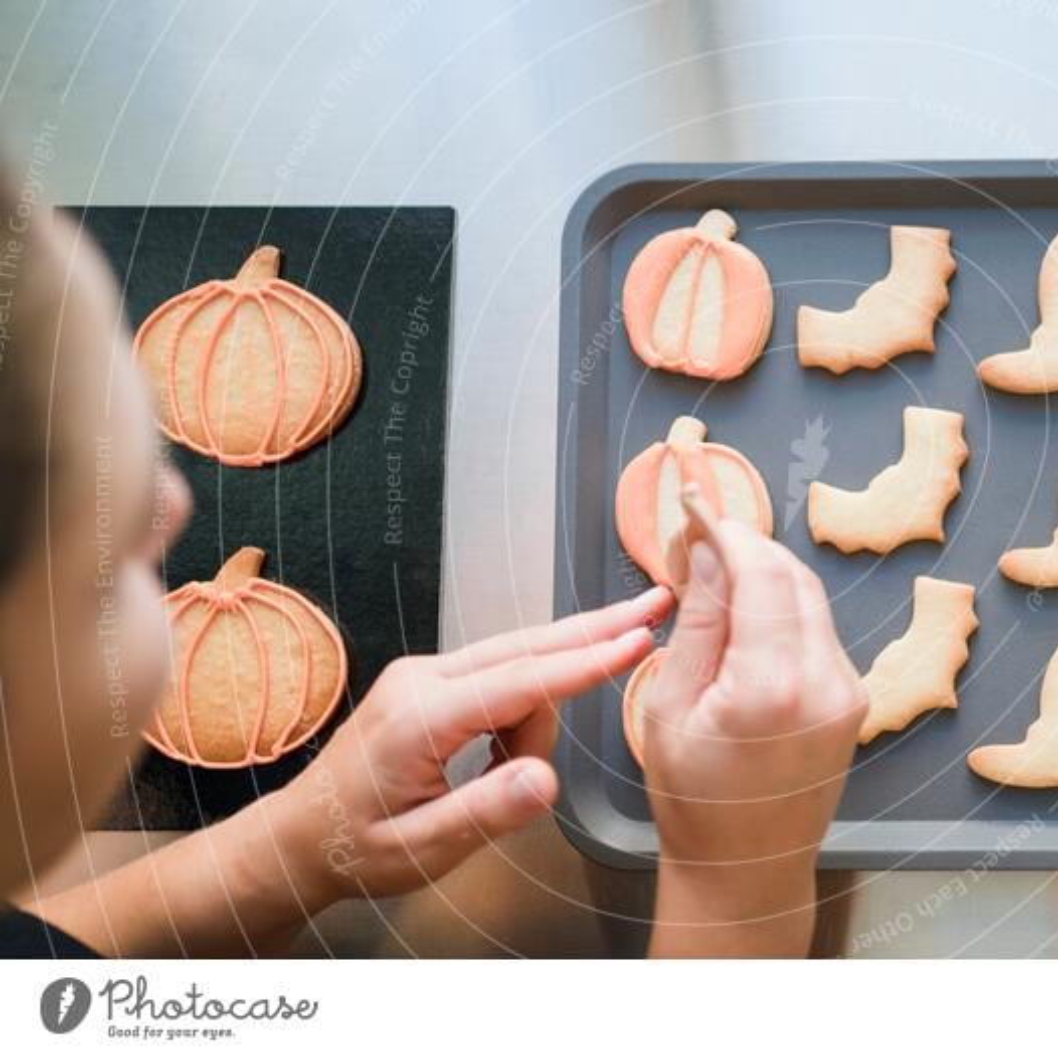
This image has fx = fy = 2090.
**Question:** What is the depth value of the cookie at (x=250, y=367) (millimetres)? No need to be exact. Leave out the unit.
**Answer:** 900

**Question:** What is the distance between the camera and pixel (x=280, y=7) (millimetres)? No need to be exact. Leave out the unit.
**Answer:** 957

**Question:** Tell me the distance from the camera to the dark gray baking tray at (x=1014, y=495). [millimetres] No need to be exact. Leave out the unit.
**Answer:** 898

